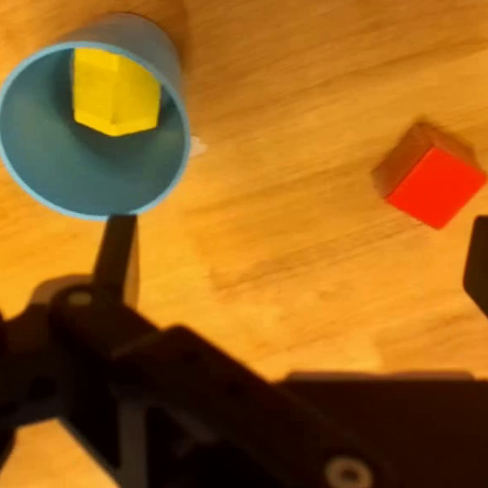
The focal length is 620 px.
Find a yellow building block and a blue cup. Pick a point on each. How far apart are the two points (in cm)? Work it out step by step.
Yellow building block: at (116, 86), depth ≈ 27.3 cm
Blue cup: at (97, 174), depth ≈ 29.8 cm
Difference in the image plane ≈ 4.0 cm
Depth difference = 29.8 - 27.3 = 2.5 cm
Total distance = sqrt(difference in the image plane^2 + depth difference^2) = sqrt(4.0^2 + 2.5^2) = 4.7 cm
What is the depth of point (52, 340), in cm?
11.1
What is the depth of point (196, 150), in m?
0.341
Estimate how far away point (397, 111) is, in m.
0.323
